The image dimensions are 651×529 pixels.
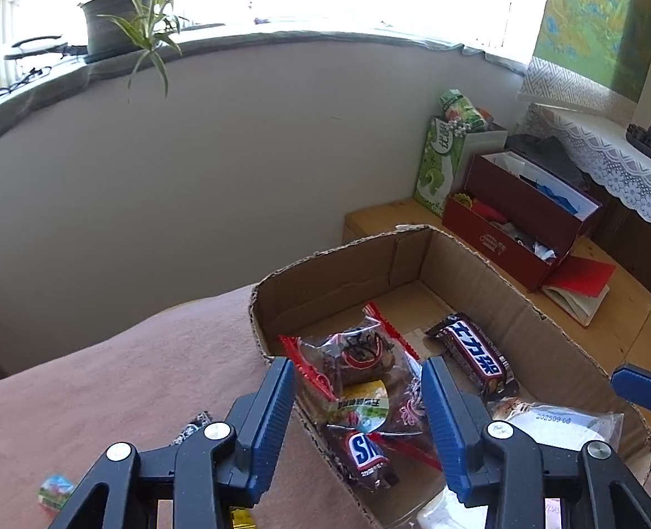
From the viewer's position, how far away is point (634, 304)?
641 mm

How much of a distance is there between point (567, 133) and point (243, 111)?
94.5 centimetres

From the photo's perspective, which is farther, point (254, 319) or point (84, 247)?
point (84, 247)

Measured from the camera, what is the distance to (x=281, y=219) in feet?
2.474

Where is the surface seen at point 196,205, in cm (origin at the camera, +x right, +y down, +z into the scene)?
(-25.0, -11.4, 62.5)

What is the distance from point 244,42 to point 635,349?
1023 millimetres

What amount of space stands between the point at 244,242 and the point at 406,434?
623mm

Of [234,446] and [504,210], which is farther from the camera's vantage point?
[504,210]

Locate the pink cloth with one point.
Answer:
(58, 398)

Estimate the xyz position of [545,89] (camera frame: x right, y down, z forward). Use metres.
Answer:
(0.689, -0.579, 0.834)

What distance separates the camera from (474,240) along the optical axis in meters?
0.760

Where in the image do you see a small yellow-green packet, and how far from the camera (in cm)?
(360,403), 18.7 cm

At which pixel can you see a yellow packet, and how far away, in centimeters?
(244, 523), 15.6 centimeters

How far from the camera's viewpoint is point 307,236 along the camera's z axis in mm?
823

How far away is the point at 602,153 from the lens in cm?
72.9

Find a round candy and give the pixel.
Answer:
[54, 490]

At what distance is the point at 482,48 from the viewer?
0.681 metres

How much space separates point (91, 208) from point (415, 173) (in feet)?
2.514

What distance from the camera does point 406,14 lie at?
1289 mm

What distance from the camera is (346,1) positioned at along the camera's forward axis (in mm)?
1143

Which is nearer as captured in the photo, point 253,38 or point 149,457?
point 149,457
